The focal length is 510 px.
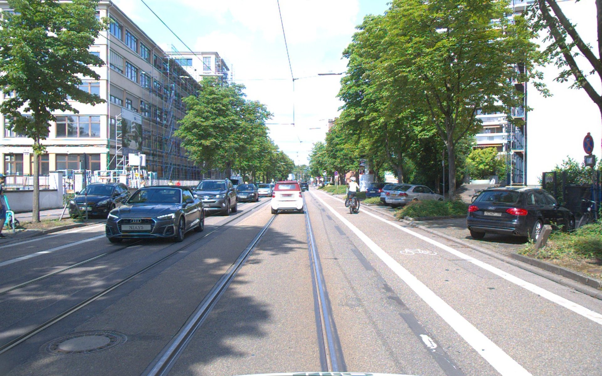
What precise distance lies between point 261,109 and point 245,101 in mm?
2114

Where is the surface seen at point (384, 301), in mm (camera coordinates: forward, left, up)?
(6609, -1032, -1451)

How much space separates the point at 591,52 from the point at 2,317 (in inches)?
509

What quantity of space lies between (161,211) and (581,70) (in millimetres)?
10985

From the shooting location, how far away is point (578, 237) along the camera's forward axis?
34.4 ft

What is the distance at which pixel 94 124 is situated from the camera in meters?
58.0

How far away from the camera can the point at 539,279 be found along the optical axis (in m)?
8.40

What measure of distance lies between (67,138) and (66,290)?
186 ft

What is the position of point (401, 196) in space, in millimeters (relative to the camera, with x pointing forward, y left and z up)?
(29875, -5626, -639)

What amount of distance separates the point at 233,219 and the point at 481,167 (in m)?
44.3

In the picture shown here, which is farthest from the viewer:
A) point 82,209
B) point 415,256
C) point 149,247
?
point 82,209

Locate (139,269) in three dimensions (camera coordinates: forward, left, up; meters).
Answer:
(8.94, 2.94, -1.43)

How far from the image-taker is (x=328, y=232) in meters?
15.5

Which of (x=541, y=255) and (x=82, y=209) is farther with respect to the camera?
(x=82, y=209)

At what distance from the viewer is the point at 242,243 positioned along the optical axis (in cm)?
1267

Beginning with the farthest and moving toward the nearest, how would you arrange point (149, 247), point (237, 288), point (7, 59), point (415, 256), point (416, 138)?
point (416, 138)
point (7, 59)
point (149, 247)
point (415, 256)
point (237, 288)

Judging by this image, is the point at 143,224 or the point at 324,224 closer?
the point at 143,224

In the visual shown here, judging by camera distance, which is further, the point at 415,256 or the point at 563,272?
the point at 415,256

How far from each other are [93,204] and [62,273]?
13.8m

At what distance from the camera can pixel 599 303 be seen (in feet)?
22.0

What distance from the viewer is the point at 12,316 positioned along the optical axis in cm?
587

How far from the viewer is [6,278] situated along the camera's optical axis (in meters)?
8.22

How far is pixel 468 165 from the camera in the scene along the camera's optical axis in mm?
50916
